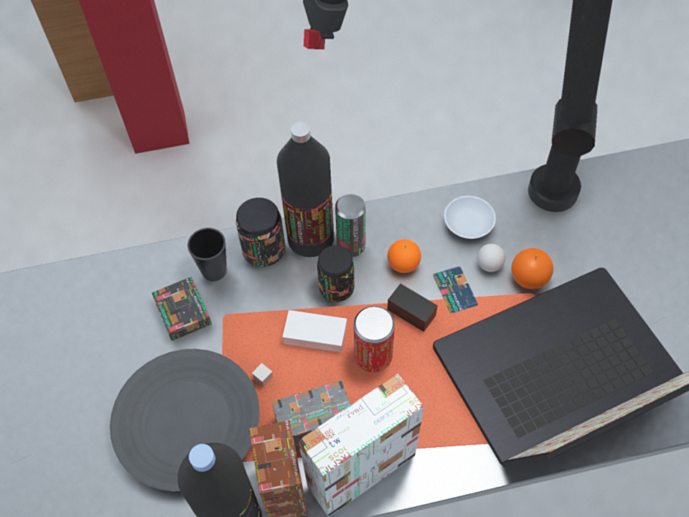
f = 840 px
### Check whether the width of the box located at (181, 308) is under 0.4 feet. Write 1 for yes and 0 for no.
1

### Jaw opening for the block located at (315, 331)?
0.2 feet.

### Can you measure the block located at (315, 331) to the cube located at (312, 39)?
1.6 feet.

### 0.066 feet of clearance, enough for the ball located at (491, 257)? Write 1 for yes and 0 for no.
0

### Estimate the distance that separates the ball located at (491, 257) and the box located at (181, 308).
1.8 feet.

